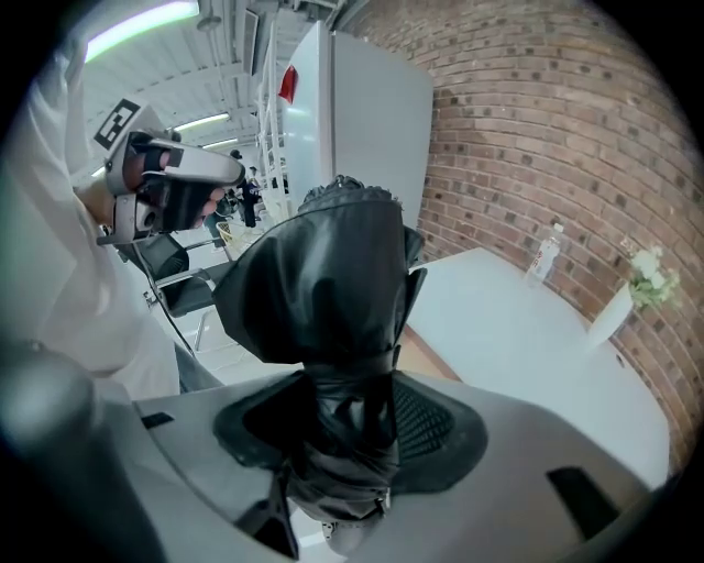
Operator: farther from camera: point (303,318) or point (402,161)?
Robot: Point (402,161), I'd say.
Operator: Which is closer: point (228,254), the umbrella at (329,297)?
Robot: The umbrella at (329,297) is closer to the camera.
Operator: Report the depth value at point (232,300). [meters]
Robot: The depth is 0.077 m.
Operator: In this picture, how far from the camera is point (424,178)? [meters]
Robot: The camera is 0.682 m from point (424,178).
Operator: is point (268,187) further away than 0.6 m from cam
Write 1 for yes and 0 for no.
Robot: 1
Operator: Point (287,148) is how far from the camera? [meters]
Robot: 0.648 m from the camera.
